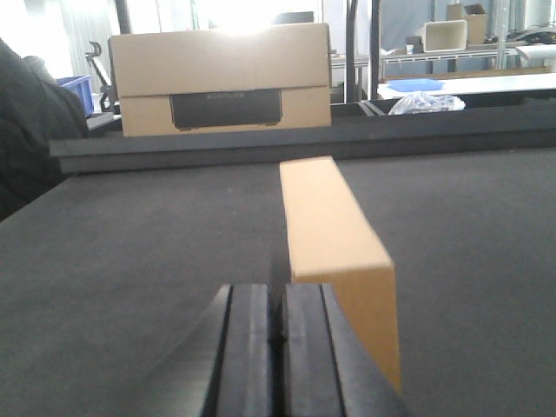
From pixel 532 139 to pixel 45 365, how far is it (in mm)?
993

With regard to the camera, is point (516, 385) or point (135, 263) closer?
point (516, 385)

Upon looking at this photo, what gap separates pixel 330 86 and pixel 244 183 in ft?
1.01

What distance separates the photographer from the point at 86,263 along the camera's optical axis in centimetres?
58.9

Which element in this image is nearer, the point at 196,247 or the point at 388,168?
the point at 196,247

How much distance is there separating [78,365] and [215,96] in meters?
0.68

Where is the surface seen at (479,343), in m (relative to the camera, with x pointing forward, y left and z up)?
(0.391, -0.189, -0.137)

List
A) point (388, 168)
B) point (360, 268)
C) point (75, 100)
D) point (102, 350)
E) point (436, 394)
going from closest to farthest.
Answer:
point (360, 268)
point (436, 394)
point (102, 350)
point (388, 168)
point (75, 100)

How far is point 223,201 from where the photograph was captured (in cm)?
77.3

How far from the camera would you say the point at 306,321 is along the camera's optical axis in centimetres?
10.5

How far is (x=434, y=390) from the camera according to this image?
344 mm

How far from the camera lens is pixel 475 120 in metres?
0.94

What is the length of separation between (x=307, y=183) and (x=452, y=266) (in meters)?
0.25

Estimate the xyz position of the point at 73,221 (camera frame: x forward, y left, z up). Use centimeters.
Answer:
(74.4, 33.5, -5.3)

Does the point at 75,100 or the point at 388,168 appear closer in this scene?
the point at 388,168

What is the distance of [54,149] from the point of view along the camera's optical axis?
0.98 meters

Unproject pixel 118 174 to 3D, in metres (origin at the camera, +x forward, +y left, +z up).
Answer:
(1.001, 0.348, 0.038)

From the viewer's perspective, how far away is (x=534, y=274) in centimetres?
48.6

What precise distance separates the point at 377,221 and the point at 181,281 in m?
0.31

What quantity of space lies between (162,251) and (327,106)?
1.799 ft

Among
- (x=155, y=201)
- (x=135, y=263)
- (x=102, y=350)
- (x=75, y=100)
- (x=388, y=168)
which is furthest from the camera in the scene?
(x=75, y=100)

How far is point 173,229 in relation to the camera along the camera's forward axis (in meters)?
0.67

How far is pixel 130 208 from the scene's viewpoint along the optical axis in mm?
778
